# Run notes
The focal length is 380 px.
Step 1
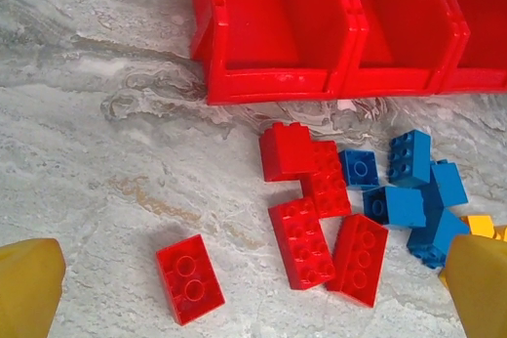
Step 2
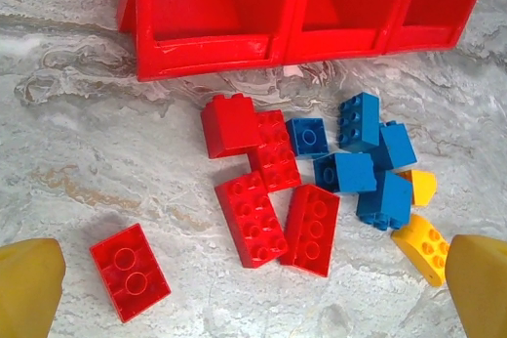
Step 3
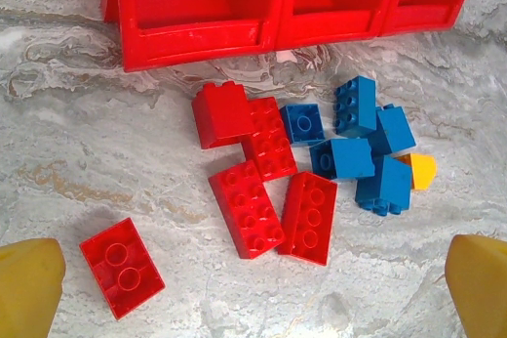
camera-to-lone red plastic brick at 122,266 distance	22.7 cm
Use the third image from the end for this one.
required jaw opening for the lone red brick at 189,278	3.3 cm
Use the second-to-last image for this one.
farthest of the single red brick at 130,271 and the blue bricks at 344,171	the blue bricks
